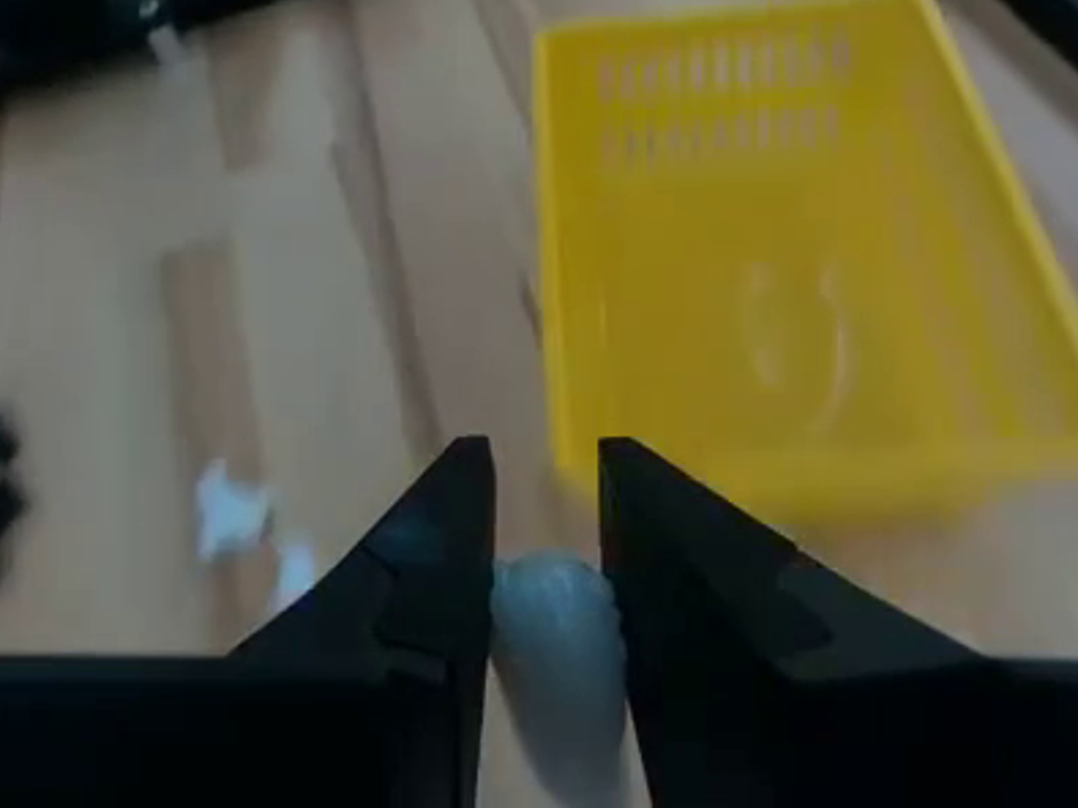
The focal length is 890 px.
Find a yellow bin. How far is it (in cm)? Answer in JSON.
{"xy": [817, 328], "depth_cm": 25.5}
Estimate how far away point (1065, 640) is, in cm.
20.2
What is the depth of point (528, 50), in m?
0.351
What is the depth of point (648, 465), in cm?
9.5
